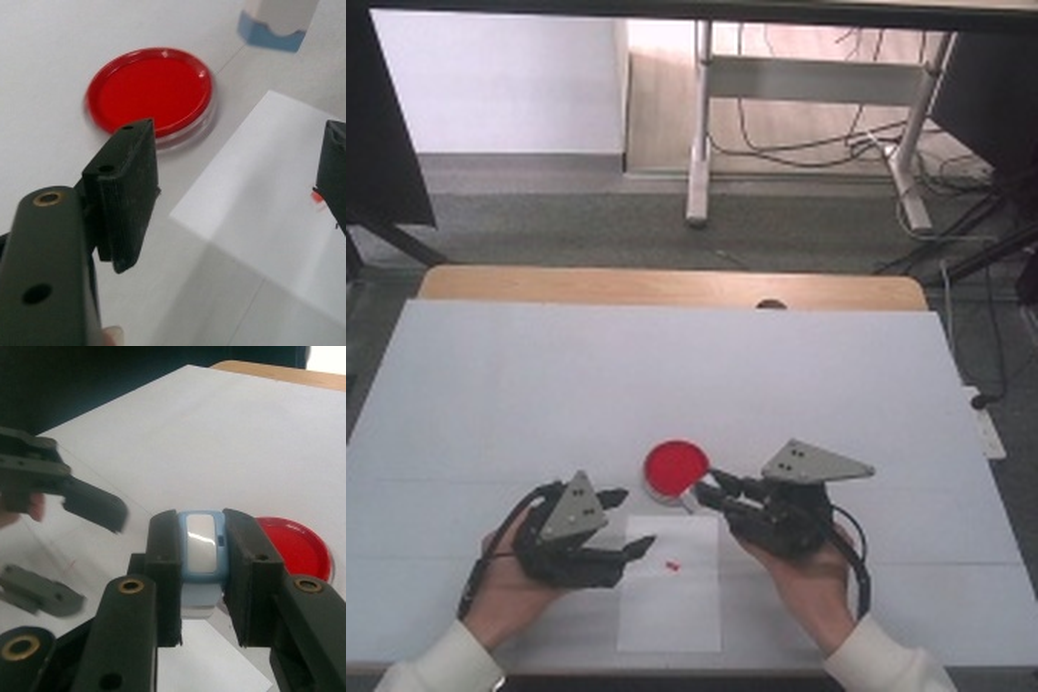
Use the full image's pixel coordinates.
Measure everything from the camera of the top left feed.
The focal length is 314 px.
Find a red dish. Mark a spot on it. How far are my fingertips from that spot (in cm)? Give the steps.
Where the fingertips would meet: at (231, 159), depth ≈ 10.8 cm
Red dish: at (150, 90), depth ≈ 18.9 cm
Forward = object depth − fingertip depth = 18.9 − 10.8 = 8.1 cm
Right of the fingertips ≈ -4.5 cm
Down from the fingertips ≈ -4.6 cm
Distance = √(forward² + right² + down²) = √(8.1² + (-4.5)² + (-4.6)²) = 10.3 cm
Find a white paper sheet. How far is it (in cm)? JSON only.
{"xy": [287, 238], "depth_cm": 14.7}
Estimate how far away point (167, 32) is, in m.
0.243
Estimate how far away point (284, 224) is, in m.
0.151
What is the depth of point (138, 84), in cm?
19.2
